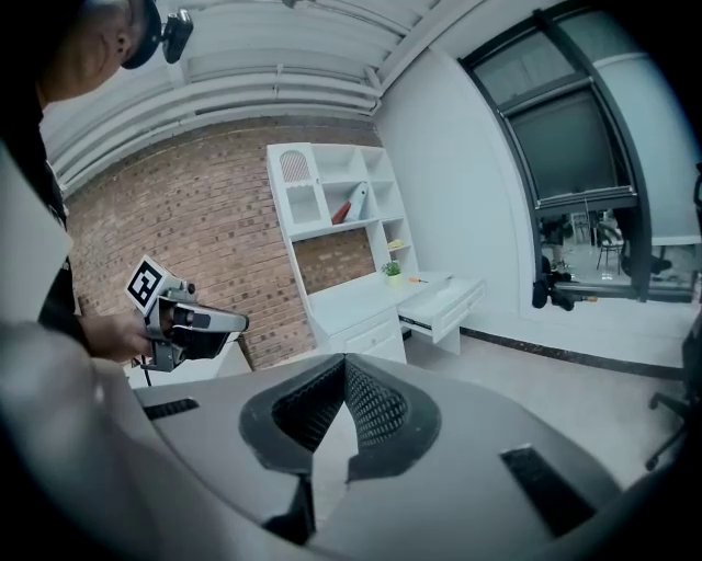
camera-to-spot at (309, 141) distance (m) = 1.28
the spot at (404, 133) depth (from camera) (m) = 1.30
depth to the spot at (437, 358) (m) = 1.24
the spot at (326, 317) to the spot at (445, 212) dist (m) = 1.29
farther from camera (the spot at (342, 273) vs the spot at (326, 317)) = spot at (342, 273)
